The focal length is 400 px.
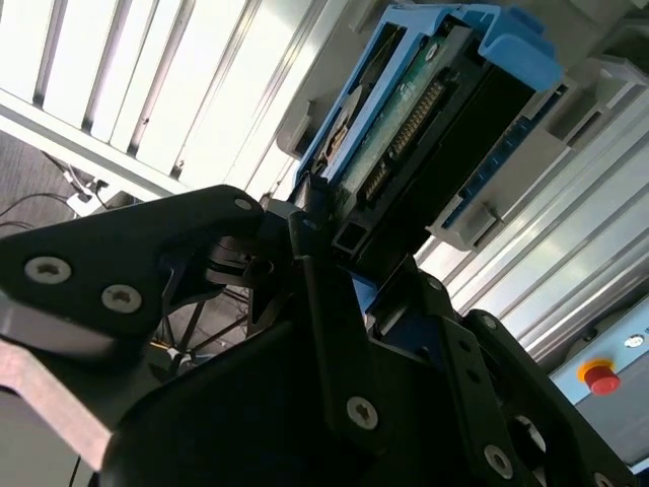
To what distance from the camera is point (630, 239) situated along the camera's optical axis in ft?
1.247

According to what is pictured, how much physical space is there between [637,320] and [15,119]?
59.4 centimetres

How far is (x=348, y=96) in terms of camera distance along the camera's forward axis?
0.197 m

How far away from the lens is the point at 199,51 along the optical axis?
306 mm

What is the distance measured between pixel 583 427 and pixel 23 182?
5.262 feet

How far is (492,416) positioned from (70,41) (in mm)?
371

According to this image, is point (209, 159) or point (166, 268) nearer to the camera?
point (166, 268)

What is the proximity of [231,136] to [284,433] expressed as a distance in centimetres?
31.0

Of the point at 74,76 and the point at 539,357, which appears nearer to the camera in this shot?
the point at 74,76

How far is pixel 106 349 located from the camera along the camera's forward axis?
0.063m

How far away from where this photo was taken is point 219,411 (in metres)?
0.062

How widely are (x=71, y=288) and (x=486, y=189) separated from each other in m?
0.341

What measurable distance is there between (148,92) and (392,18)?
0.232 metres

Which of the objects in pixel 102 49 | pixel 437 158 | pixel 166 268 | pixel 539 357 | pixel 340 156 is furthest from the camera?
pixel 539 357

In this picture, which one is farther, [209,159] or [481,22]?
[209,159]

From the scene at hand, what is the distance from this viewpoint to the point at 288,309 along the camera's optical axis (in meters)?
0.093

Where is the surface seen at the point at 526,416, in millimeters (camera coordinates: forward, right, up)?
(97, 50, -43)

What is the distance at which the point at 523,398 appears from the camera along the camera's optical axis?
0.100 meters

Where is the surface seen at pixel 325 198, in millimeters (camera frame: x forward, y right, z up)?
(142, 1, 15)

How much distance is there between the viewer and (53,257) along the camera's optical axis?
0.069 metres

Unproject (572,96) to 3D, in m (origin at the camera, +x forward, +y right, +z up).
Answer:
(0.302, 0.190, 0.110)

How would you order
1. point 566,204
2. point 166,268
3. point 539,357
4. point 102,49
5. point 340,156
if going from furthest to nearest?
point 539,357
point 566,204
point 102,49
point 340,156
point 166,268

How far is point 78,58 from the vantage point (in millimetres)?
311
